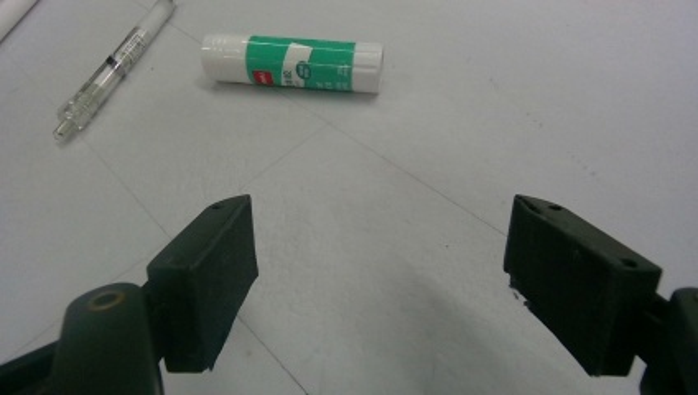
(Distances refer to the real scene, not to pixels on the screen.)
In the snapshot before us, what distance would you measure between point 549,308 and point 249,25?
0.809ft

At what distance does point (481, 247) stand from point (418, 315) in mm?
39

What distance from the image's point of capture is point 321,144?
17.7cm

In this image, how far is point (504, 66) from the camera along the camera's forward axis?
21.1 centimetres

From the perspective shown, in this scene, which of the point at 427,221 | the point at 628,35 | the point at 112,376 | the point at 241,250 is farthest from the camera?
the point at 628,35

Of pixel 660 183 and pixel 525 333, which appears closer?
pixel 525 333

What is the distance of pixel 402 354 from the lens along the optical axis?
121mm

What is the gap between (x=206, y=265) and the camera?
0.068m

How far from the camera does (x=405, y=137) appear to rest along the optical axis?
0.179 metres

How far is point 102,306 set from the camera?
0.059 m

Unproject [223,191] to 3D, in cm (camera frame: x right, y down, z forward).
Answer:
(-5.6, -0.3, 16.1)

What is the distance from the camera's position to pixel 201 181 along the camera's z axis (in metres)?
0.165

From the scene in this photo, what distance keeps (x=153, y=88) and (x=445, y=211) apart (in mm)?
178

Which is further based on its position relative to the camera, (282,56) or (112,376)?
(282,56)

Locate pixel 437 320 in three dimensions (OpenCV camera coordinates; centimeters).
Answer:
(3.2, 4.4, 12.7)

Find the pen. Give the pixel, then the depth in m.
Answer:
[111,69], 0.205 m

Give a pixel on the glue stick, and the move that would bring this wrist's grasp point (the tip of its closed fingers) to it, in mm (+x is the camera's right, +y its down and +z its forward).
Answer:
(293,63), offset (-37, -78, 72)

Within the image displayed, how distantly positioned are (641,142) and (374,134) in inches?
5.19

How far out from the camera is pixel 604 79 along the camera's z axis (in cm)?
20.3
